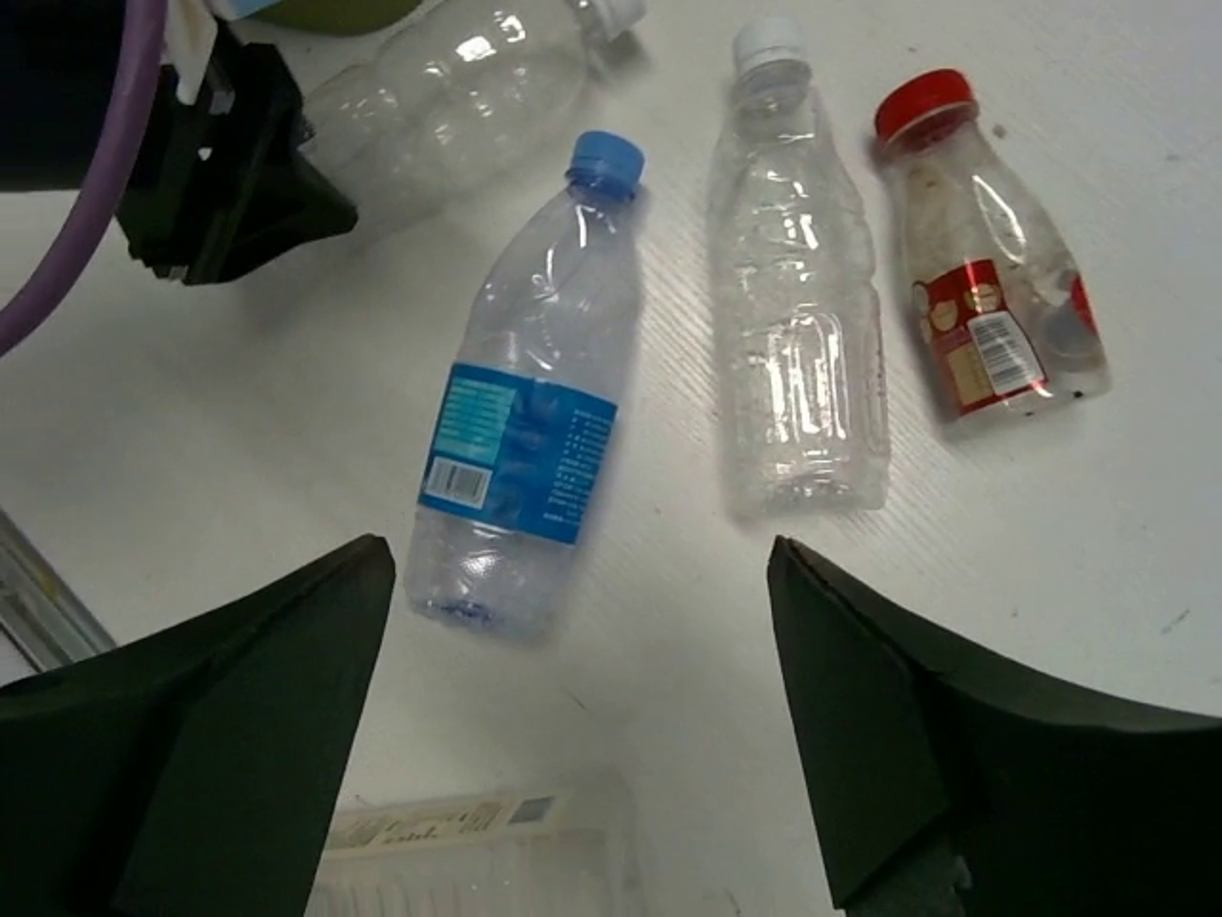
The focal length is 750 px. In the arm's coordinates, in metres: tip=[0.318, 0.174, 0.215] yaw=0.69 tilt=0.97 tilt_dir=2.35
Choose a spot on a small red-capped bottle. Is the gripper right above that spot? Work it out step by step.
Small red-capped bottle: at (999, 291)
Going straight down, the gripper lands at: (657, 540)
Offset right in the picture ≈ 0.136 m
Offset up in the picture ≈ 0.098 m
Picture right, in the arm's axes = (cos(yaw), sin(yaw)) = (cos(0.69), sin(0.69)) = (0.771, 0.637)
Picture up, in the arm's axes = (-sin(yaw), cos(yaw)) = (-0.637, 0.771)
Move = offset right × picture right + offset up × picture up = 0.136 × (0.771, 0.637) + 0.098 × (-0.637, 0.771) = (0.042, 0.162) m
Target = tip + move = (0.318, 0.174) + (0.042, 0.162) = (0.360, 0.336) m
Distance to move = √(0.042² + 0.162²) = 0.167 m
Lined up (within 0.02 m)? 0.167 ≥ 0.02, so no
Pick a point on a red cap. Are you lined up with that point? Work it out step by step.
Red cap: at (940, 90)
Going straight down, the gripper lands at: (657, 540)
Offset right in the picture ≈ 0.119 m
Offset up in the picture ≈ 0.185 m
Picture right, in the arm's axes = (cos(yaw), sin(yaw)) = (cos(0.69), sin(0.69)) = (0.771, 0.637)
Picture up, in the arm's axes = (-sin(yaw), cos(yaw)) = (-0.637, 0.771)
Move = offset right × picture right + offset up × picture up = 0.119 × (0.771, 0.637) + 0.185 × (-0.637, 0.771) = (-0.026, 0.218) m
Target = tip + move = (0.318, 0.174) + (-0.026, 0.218) = (0.292, 0.392) m
Distance to move = √((-0.026)² + 0.218²) = 0.220 m
Lined up (within 0.02 m)? 0.220 ≥ 0.02, so no
